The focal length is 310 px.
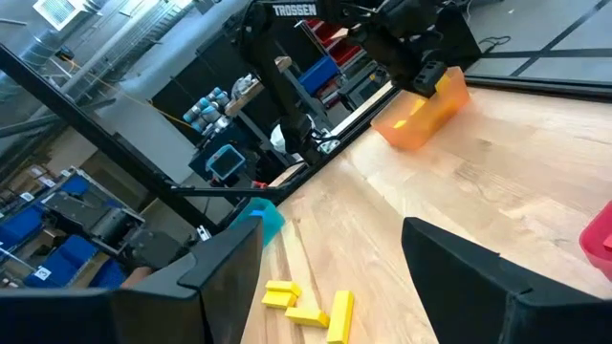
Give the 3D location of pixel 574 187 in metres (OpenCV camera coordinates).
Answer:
(0.310, 0.017, 0.355)

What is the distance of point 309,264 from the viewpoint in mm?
591

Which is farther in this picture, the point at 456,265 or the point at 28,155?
the point at 28,155

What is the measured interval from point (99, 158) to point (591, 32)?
18.159ft

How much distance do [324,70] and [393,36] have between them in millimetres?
3421

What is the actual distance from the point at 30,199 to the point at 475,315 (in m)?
4.365

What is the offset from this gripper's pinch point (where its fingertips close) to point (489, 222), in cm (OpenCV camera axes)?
(22.6, 4.5, 28.9)

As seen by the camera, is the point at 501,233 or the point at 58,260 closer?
the point at 501,233

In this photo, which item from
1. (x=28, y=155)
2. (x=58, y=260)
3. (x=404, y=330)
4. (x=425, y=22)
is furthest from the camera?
(x=28, y=155)

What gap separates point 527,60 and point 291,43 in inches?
111.72

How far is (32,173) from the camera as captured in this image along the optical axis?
3518mm

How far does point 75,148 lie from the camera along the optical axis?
445.2 cm

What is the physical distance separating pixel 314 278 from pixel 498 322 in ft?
1.686

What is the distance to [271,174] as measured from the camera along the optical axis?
10.514ft

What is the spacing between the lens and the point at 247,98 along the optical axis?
2.719 m

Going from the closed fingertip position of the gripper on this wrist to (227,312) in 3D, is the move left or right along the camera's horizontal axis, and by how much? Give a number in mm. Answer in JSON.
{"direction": "left", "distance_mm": 29}

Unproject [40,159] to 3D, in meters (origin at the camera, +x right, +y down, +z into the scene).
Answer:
(-3.767, -0.202, 4.316)

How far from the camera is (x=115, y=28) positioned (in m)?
3.963

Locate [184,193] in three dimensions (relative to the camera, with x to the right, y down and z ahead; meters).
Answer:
(-0.328, 0.054, 0.820)

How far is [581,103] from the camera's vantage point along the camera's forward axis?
434 mm

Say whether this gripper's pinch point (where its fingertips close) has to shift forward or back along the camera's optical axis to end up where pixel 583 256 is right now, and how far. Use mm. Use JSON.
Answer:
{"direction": "forward", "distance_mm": 191}

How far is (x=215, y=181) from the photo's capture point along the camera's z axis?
9.376ft

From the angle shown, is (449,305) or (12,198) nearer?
(449,305)

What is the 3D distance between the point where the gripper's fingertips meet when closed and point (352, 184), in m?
0.596

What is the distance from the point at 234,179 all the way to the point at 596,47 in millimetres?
2731

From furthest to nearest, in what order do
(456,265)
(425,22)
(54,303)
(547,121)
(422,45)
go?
1. (422,45)
2. (425,22)
3. (547,121)
4. (456,265)
5. (54,303)

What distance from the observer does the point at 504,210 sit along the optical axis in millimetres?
395
